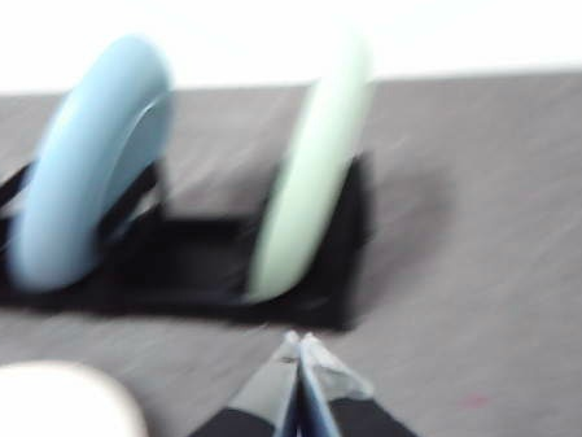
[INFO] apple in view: no
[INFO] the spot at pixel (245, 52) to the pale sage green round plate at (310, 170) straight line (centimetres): 56
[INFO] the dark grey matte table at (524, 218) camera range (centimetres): 48
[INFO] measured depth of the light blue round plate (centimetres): 36
